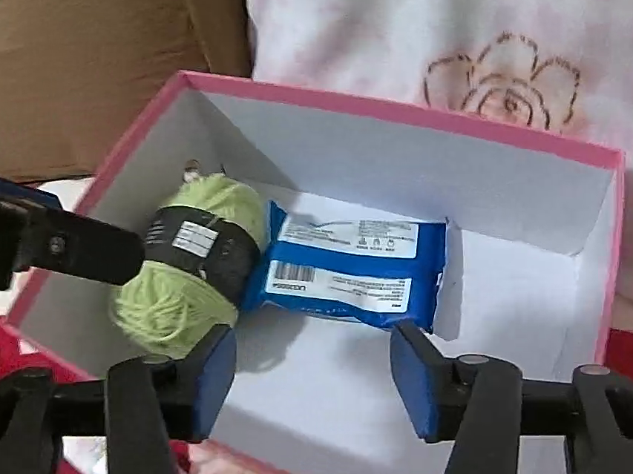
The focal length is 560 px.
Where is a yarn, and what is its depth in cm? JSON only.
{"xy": [166, 308], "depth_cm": 30.2}
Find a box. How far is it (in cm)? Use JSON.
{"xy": [529, 205], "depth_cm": 32.2}
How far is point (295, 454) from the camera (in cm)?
30.7
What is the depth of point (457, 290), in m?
0.348
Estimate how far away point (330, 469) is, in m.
0.297
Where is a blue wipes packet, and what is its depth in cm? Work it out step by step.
Position in the image: (372, 272)
Edges: (263, 257), (441, 278)
Apparent size = sqrt((441 - 263)^2 + (278 - 257)^2) = 179 px
True size ≈ 11.3 cm
Depth = focal length * true size / apparent size = 560 * 11.3 / 179 = 35.4 cm
